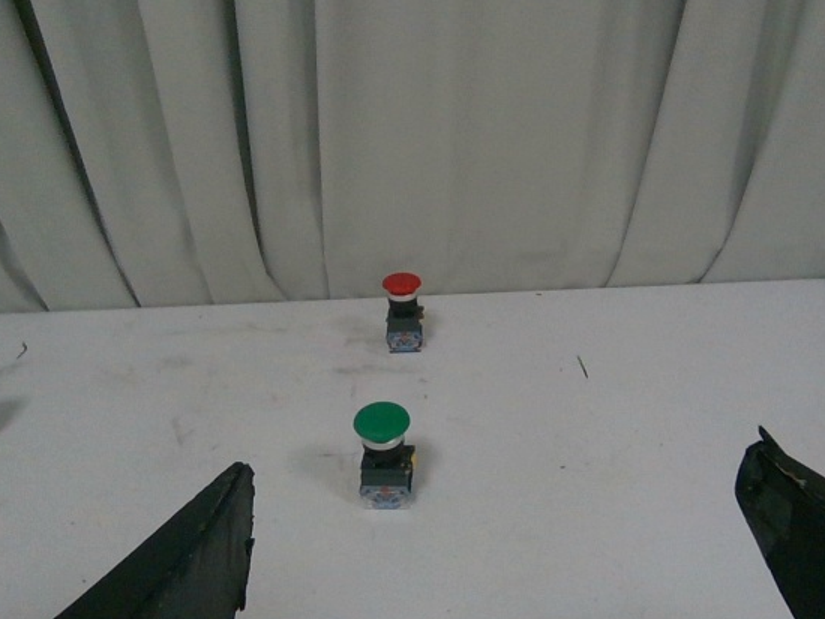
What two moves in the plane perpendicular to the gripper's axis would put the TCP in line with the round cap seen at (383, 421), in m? Left: 0.038 m; down: 0.184 m
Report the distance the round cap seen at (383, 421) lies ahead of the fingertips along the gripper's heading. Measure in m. Approx. 0.241 m
